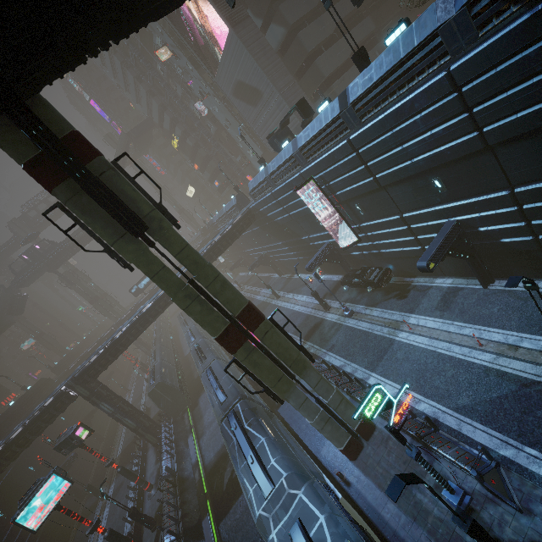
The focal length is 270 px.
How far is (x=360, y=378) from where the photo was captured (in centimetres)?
1800

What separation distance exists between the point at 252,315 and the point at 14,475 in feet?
127

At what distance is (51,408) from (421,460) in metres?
32.5

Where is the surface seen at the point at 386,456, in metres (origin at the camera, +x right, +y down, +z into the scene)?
(5.69, 9.15, 13.34)

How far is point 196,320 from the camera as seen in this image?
36.8 ft

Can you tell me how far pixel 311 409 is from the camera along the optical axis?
521 inches

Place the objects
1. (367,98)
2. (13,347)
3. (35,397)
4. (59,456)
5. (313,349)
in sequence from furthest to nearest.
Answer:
(13,347), (35,397), (59,456), (313,349), (367,98)

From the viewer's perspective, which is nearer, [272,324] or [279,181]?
[272,324]

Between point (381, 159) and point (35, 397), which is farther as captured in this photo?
point (35, 397)

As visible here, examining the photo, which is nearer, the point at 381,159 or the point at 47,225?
the point at 381,159

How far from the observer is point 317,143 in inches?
746

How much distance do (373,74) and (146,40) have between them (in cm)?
5247

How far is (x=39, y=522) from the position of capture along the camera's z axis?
621 inches

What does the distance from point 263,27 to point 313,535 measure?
4313cm

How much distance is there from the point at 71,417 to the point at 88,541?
2444 centimetres

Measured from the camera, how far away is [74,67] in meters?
8.68

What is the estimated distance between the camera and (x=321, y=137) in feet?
59.0

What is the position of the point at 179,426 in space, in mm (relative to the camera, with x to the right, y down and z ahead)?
(-10650, 18180, 31703)

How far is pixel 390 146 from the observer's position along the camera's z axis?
1456 centimetres

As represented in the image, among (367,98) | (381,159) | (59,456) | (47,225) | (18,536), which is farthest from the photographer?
(47,225)

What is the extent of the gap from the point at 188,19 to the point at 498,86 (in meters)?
42.7

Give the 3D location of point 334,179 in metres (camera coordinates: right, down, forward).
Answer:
(4.61, -6.66, 19.81)

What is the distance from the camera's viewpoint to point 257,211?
3334 centimetres
